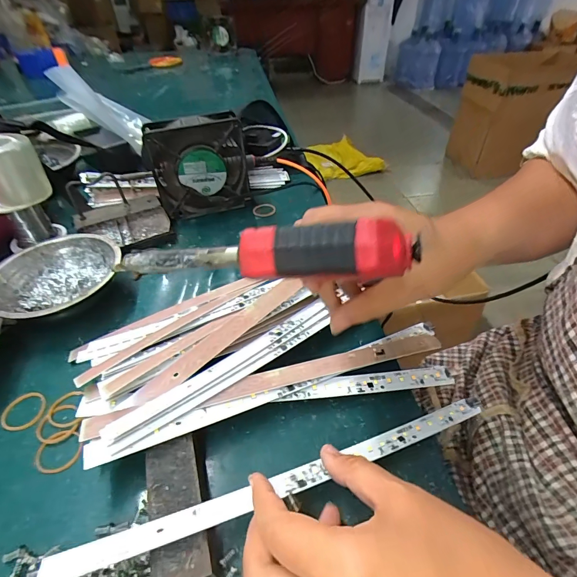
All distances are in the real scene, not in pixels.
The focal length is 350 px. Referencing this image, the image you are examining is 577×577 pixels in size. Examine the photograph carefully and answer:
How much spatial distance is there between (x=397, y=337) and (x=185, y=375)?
0.183 m

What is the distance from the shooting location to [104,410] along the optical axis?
0.255 metres

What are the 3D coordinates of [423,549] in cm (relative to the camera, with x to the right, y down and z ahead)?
(5.8, 11.1, 15.0)

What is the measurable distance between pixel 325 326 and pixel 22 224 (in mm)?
403

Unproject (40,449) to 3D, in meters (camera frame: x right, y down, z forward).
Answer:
(-0.183, 0.119, 0.259)

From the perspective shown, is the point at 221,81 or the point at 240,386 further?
the point at 221,81

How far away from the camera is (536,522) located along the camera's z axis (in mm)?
230

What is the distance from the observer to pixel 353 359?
0.290 metres

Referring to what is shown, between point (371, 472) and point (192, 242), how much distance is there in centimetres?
35.7

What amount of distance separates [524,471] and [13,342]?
17.68 inches

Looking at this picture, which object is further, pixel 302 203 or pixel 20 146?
pixel 302 203

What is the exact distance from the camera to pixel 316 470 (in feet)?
0.746

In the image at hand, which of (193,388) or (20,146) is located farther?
(20,146)

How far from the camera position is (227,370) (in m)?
0.276

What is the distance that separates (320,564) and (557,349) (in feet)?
0.643

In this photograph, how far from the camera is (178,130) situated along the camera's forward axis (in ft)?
1.388

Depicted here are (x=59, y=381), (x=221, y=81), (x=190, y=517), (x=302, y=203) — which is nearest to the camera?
(x=190, y=517)

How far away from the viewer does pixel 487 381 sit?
310mm

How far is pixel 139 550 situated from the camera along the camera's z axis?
0.188m

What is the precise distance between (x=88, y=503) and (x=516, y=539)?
30.1 cm

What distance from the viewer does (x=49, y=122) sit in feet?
2.456

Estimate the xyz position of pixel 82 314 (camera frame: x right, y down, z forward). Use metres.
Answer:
(-0.215, 0.027, 0.367)

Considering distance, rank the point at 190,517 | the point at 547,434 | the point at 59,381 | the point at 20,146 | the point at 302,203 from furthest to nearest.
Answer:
the point at 302,203, the point at 20,146, the point at 59,381, the point at 547,434, the point at 190,517
